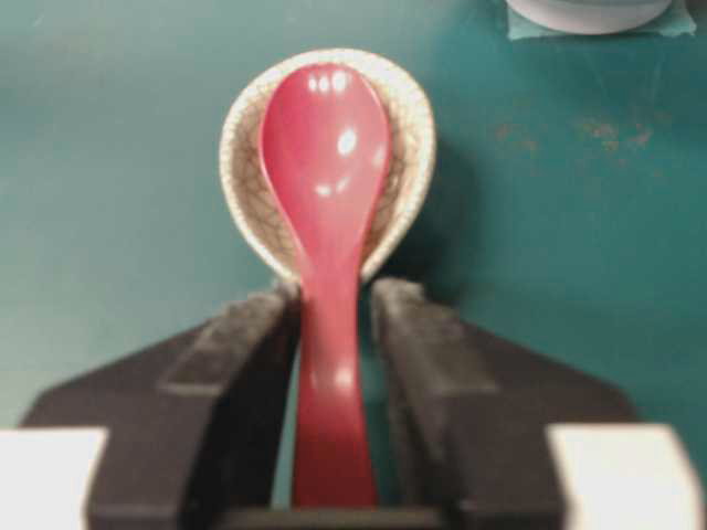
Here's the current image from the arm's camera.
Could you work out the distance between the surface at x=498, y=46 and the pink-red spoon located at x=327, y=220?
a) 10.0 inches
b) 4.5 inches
b)

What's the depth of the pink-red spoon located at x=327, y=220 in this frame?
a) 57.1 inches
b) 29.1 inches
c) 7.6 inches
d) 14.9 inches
c)

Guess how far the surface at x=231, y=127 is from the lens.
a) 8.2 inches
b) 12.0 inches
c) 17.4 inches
a)

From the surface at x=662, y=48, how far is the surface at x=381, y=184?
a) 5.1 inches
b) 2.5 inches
a)

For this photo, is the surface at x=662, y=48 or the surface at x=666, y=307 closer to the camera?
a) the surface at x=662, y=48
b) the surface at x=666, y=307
b)

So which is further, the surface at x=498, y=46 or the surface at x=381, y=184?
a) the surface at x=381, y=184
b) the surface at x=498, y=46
b)

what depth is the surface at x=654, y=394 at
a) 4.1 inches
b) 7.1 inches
b)

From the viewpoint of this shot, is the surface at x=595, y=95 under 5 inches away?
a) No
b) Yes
a)

